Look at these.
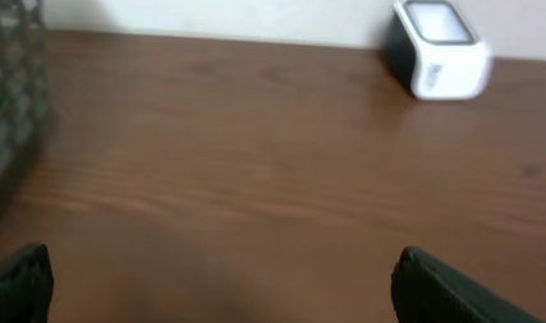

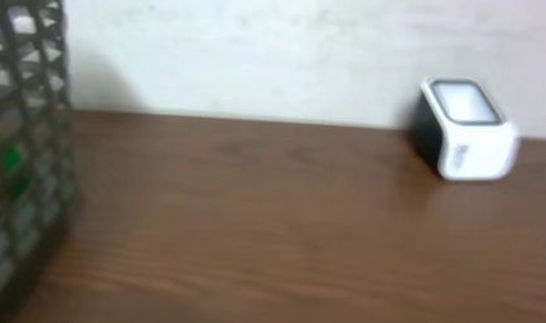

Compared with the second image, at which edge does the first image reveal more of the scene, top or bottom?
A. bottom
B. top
A
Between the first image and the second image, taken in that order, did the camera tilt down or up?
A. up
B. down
A
